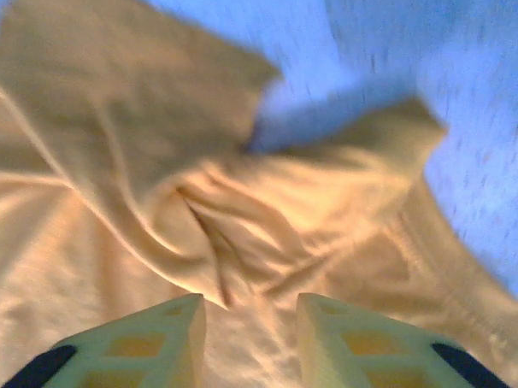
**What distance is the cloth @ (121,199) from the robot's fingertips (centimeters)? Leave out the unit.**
11.8

